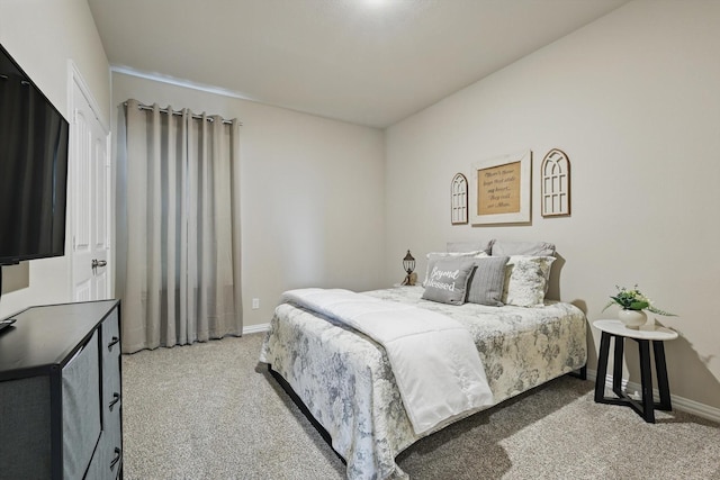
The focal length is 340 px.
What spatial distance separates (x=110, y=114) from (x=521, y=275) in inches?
151

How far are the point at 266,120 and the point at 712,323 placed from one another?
4.13 m

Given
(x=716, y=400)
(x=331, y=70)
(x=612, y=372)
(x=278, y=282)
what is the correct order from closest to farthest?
(x=716, y=400) < (x=612, y=372) < (x=331, y=70) < (x=278, y=282)

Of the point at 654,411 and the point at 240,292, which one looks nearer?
the point at 654,411

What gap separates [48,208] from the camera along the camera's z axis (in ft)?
3.90

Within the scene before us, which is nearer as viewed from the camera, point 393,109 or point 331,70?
point 331,70

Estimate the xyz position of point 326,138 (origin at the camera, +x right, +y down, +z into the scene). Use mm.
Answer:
(-424, -1293, 4332)

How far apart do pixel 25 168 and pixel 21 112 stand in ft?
0.52

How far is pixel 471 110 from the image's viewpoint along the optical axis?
3438 millimetres

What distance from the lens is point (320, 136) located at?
428cm

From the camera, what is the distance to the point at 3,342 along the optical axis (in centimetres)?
83

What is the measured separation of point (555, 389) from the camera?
2391mm

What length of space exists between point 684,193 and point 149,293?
425 centimetres

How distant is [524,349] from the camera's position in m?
2.11

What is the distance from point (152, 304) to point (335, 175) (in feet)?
8.18

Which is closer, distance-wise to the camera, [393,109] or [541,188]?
[541,188]

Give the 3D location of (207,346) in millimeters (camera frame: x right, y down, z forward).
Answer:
(-1493, 1047, 3322)

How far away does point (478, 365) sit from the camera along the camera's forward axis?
5.75 ft

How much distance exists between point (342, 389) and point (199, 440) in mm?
883

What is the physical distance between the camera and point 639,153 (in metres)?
2.27

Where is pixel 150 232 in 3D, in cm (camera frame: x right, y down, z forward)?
(-202, -8, 327)

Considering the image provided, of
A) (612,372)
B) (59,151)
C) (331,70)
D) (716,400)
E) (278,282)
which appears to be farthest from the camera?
(278,282)

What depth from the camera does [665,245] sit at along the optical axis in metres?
2.15
